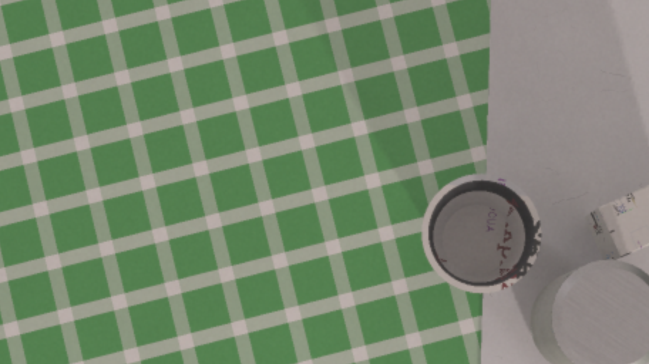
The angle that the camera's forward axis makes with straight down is 6 deg.
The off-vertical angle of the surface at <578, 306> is 90 deg.
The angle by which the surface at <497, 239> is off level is 0 deg.
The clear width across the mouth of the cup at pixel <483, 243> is 54 millimetres.
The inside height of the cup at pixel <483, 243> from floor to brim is 47 millimetres.
